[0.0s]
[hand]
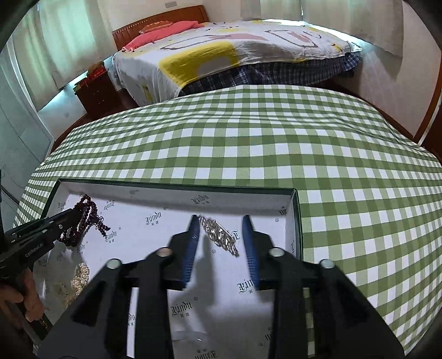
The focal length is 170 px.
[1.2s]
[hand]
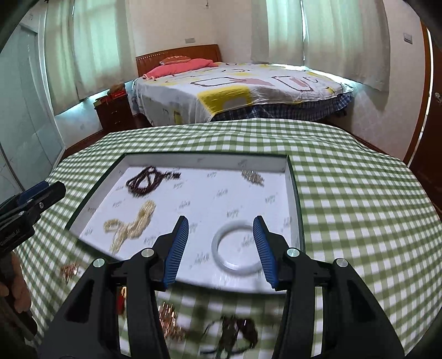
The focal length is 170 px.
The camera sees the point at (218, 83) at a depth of sixty-eight centimetres.
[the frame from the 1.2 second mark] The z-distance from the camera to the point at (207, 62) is one hundred eighty-nine centimetres.
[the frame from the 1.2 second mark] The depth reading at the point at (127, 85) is one hundred eighty-four centimetres.
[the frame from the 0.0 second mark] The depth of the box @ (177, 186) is fourteen centimetres.
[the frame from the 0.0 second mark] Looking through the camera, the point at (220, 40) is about forty-one centimetres away.
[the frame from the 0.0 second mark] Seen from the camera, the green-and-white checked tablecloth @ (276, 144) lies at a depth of eighteen centimetres.
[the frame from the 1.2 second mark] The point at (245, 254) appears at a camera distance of eighteen centimetres.
